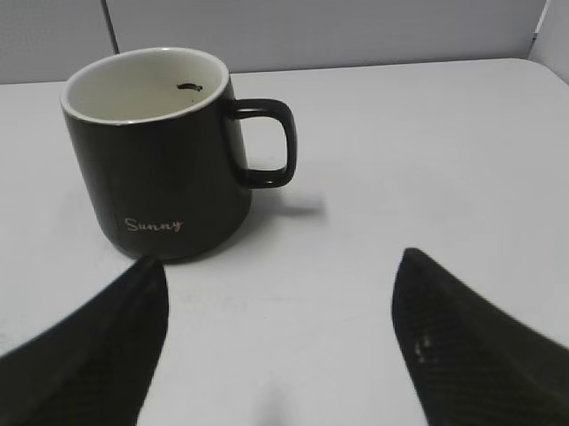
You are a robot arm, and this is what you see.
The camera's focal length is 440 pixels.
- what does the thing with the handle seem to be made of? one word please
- ceramic
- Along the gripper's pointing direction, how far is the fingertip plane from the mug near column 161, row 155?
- 8.7 centimeters
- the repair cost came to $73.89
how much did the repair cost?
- the repair cost $73.89.
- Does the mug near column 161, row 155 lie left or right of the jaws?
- Left
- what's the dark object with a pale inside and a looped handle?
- it's a mug.
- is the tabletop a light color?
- yes, it's white
